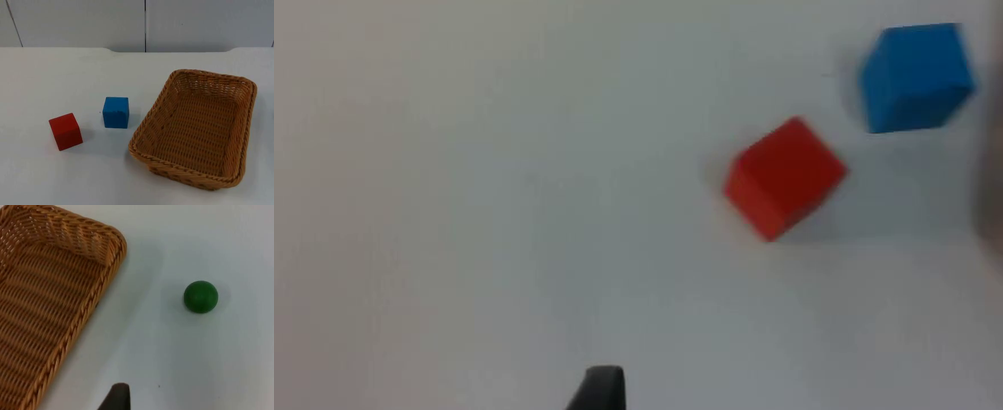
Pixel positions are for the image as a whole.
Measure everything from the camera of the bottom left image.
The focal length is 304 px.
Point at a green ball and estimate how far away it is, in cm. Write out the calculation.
Location: (201, 297)
Endpoints: (183, 297), (218, 297)
Apparent size = 218 − 183 = 35 px
Actual size ≈ 4.4 cm
Distance = focal length × actual size / apparent size = 304 × 4.4 / 35 = 38.2 cm
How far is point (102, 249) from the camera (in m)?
0.410
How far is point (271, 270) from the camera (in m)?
0.430
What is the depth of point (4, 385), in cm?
37.7
